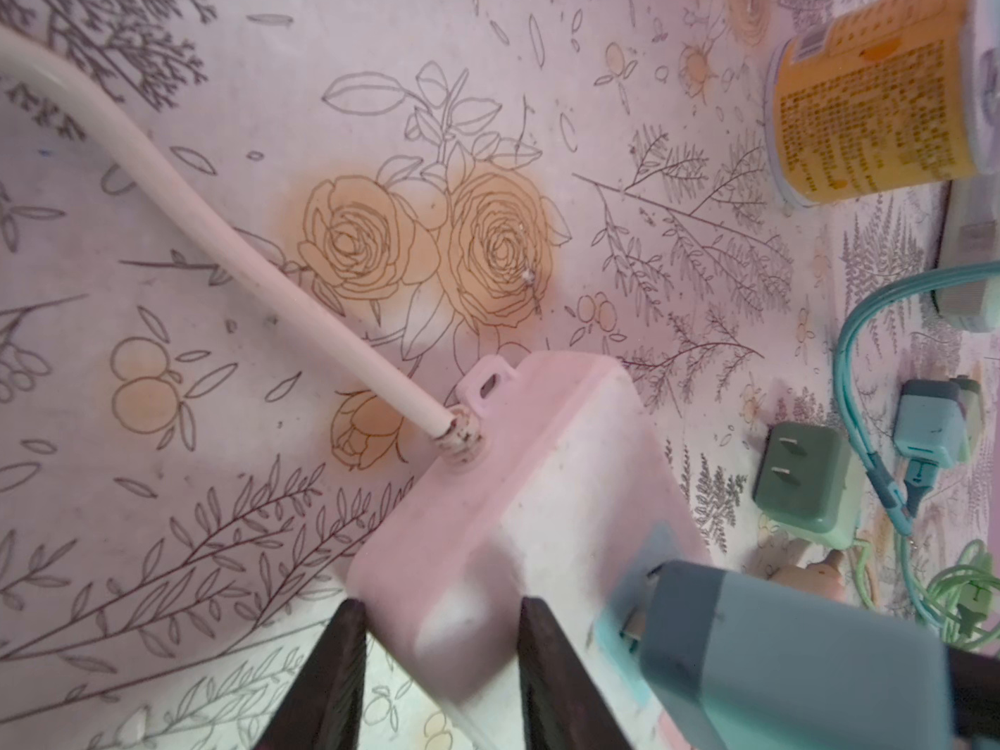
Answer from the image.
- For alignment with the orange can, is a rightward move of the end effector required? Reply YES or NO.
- YES
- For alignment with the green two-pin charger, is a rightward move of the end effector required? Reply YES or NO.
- YES
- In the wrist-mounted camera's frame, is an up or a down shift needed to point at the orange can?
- Camera frame says up.
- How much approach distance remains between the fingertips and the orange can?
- The orange can is 5.4 in ahead.
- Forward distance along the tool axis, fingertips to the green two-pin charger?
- 3.7 in along the approach axis.
